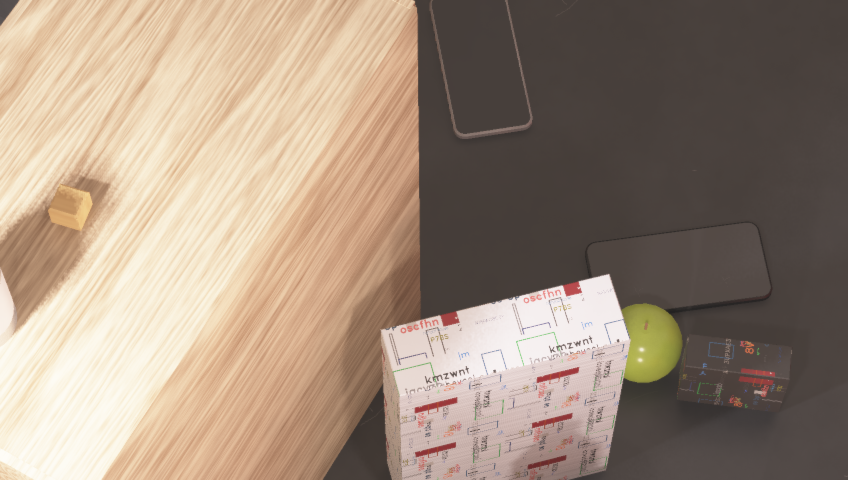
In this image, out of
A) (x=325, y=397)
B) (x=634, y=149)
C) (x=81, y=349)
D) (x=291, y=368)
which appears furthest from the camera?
(x=634, y=149)

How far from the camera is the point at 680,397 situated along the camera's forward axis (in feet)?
6.945

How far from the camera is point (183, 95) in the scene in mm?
1635

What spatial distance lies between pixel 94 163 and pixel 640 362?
640 millimetres

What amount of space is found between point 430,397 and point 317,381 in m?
0.117

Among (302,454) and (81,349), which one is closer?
(81,349)

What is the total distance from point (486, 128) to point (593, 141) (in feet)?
0.326

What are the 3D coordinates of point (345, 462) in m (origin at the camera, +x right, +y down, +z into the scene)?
(-0.068, 0.193, 2.100)

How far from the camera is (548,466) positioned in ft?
6.714

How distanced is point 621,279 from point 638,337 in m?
0.096

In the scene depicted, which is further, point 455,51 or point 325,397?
point 455,51

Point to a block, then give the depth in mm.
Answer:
(70, 207), 1576 mm

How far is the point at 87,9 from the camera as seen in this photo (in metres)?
1.664

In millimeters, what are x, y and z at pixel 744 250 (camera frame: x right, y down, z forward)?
(288, 9, 2176)

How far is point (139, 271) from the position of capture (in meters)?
1.579

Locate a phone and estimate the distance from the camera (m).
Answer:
(685, 267), 2.169 m

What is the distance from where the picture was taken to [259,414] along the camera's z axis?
1.795 metres

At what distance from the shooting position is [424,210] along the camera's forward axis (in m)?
2.204

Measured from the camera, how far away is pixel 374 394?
2121mm
